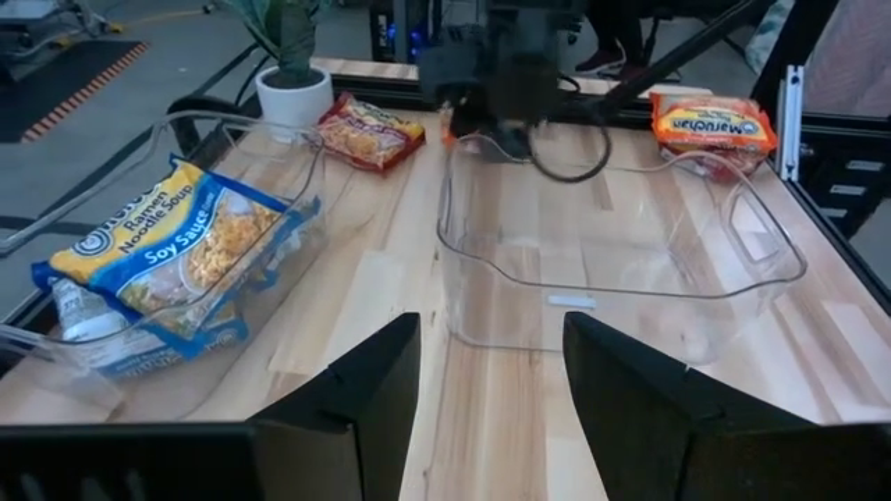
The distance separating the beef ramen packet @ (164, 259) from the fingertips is 11.9 in.
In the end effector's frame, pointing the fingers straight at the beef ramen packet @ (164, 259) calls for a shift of 8.5 in left and 2.2 in down.
